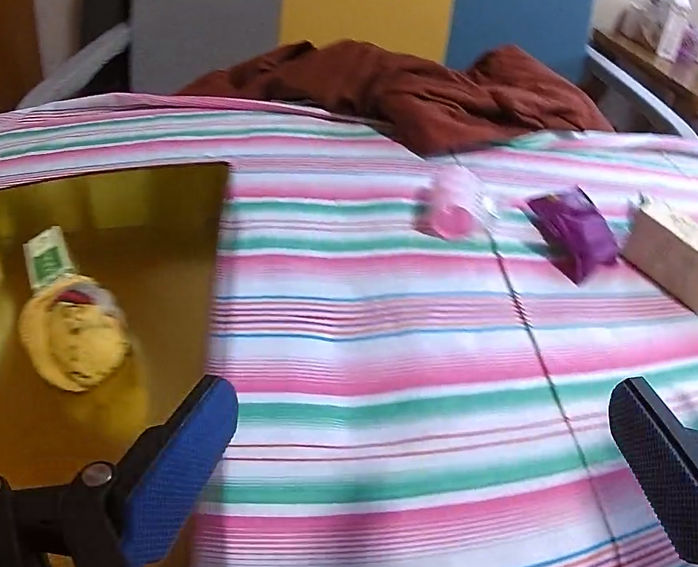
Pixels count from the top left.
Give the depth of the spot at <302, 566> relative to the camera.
6.8 inches

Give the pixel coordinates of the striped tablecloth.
<396, 365>

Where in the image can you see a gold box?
<185, 204>

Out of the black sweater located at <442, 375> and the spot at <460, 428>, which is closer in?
No black sweater visible

